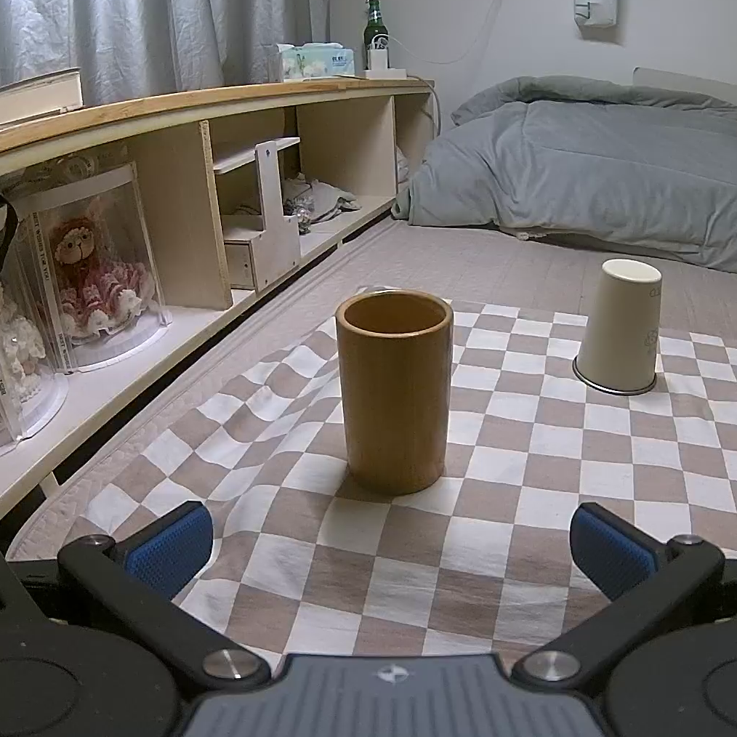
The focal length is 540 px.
In the image, the checkered cloth seen at (538,468) is, relative to the brown bamboo cup seen at (395,392), on the right.
As the camera sees it, getting the brown bamboo cup seen at (395,392) to the cream cup seen at (622,326) takes a move of 19.9cm right, 5.2cm up and 12.0cm forward.
the on-screen vertical direction for getting the checkered cloth seen at (538,468) to the cream cup seen at (622,326) is up
